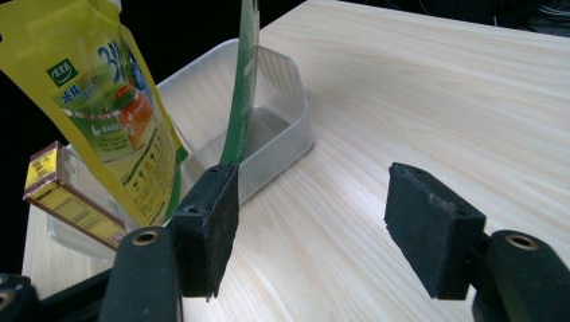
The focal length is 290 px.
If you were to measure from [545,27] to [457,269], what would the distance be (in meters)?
1.803

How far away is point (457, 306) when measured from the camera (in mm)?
179

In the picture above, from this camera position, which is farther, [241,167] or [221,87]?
[221,87]

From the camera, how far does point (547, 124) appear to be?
234mm

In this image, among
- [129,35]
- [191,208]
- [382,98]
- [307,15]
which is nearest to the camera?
[191,208]

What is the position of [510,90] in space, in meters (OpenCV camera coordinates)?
(0.209, -0.066, 0.268)

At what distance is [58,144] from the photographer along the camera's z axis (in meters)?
0.227

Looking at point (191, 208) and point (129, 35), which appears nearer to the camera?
point (191, 208)

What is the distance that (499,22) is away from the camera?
1.215 meters

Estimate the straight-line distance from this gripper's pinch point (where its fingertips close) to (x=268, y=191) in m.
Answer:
0.182

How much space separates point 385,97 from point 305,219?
16.6 cm

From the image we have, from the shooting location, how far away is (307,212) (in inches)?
10.24

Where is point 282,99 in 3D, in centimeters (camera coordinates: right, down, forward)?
(-0.1, -7.1, 33.2)

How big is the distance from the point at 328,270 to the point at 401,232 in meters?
0.140

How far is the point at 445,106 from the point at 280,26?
14.27 inches

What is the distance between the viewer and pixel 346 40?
42.5 centimetres

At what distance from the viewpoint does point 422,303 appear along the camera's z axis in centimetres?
18.6

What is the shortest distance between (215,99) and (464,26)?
0.316m

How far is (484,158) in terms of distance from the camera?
23.4 centimetres

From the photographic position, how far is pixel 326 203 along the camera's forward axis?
10.22 inches

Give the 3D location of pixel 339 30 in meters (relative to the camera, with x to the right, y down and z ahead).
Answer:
(0.086, -0.206, 0.452)

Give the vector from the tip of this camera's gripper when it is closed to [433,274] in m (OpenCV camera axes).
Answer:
(0.031, 0.022, -0.035)

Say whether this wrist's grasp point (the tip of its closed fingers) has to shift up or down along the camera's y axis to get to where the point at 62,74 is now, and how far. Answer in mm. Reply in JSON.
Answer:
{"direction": "up", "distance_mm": 59}

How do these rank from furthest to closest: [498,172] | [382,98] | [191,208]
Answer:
1. [382,98]
2. [498,172]
3. [191,208]

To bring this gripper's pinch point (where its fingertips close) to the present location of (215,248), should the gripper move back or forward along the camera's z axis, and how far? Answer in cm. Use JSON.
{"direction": "back", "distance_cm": 3.6}

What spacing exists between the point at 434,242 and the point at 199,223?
6.1cm

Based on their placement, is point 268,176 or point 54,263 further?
point 54,263
